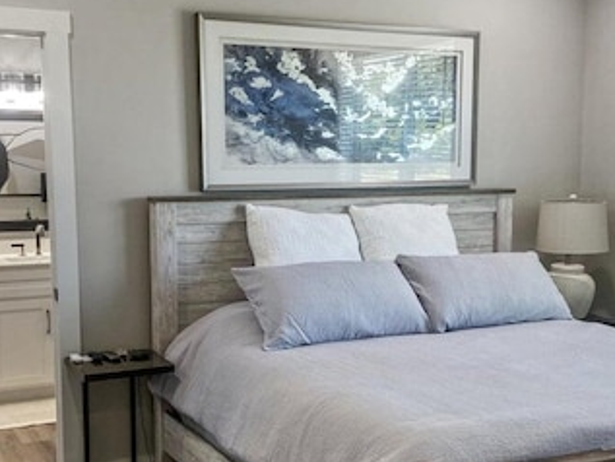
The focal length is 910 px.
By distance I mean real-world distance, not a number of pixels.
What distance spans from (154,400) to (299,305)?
99 centimetres

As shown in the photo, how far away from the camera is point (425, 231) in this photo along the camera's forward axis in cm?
444

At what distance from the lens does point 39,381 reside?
5.59 metres

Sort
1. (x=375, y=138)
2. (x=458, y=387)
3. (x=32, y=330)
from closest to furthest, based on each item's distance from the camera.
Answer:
1. (x=458, y=387)
2. (x=375, y=138)
3. (x=32, y=330)

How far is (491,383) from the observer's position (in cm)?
304

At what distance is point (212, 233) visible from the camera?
4220 millimetres

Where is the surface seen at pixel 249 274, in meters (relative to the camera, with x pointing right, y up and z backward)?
(-0.24, -0.19, -3.86)

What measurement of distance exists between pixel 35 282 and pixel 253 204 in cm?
192

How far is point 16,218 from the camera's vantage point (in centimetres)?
593

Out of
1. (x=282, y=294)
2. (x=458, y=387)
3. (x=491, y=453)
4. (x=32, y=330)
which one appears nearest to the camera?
(x=491, y=453)

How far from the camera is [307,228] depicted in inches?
165

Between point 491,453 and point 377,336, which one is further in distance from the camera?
point 377,336

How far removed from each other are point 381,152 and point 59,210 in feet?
5.35

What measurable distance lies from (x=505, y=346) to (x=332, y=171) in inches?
53.2

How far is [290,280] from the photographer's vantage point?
3.76 metres

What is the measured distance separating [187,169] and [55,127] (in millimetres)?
617

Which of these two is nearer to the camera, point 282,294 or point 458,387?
point 458,387

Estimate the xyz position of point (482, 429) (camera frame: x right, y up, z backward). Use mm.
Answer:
(490, -558, -2525)

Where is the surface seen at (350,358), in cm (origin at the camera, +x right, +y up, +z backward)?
(16, -48, -339)

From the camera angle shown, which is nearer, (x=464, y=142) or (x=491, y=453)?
(x=491, y=453)

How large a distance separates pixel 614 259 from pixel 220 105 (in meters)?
2.34

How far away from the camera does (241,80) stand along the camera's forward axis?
169 inches

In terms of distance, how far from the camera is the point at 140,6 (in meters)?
4.09
